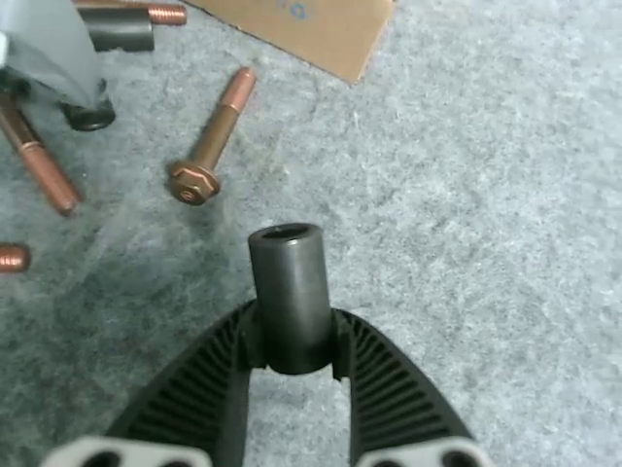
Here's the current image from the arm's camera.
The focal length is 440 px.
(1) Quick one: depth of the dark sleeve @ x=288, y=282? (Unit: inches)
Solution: 4 in
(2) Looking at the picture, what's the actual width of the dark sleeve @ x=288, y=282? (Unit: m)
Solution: 0.02 m
